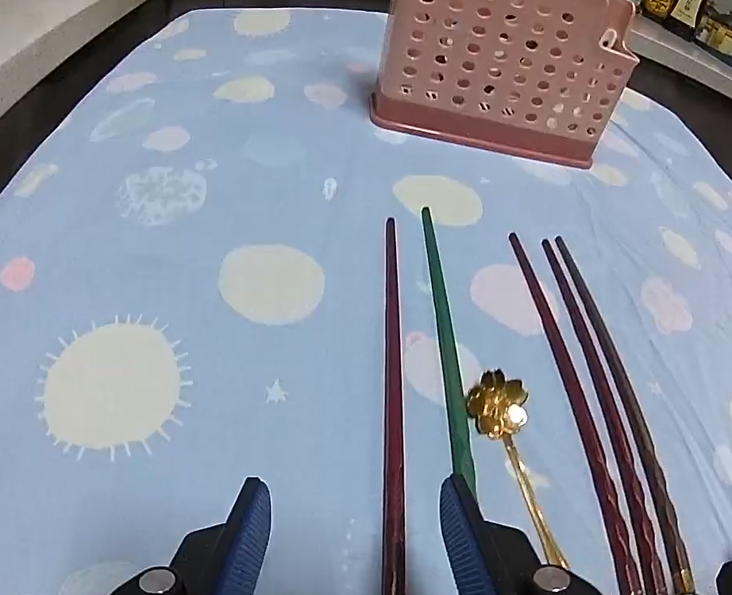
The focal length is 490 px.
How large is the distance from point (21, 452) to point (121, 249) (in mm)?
113

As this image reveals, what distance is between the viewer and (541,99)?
0.33 meters

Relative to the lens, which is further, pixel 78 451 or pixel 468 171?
pixel 468 171

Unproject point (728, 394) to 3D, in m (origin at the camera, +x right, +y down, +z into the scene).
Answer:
(0.212, 0.049, 0.224)

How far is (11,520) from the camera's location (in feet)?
0.42

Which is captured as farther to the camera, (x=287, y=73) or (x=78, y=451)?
(x=287, y=73)

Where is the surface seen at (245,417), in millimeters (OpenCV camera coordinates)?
(-45, 45, 176)

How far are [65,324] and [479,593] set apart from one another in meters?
0.20

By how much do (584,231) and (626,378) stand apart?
115 millimetres

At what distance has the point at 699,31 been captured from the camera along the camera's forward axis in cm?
91.7

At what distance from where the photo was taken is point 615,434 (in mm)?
193

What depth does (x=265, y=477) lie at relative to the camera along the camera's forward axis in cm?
16.2

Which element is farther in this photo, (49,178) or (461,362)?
(49,178)

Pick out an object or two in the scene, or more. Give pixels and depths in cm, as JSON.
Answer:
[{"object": "dark red chopstick", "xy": [392, 479], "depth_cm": 16.7}]

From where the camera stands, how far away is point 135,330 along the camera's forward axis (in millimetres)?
194

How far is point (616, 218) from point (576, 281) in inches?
3.84

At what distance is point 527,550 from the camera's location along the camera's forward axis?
0.273 ft

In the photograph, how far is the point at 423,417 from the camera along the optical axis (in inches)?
7.39
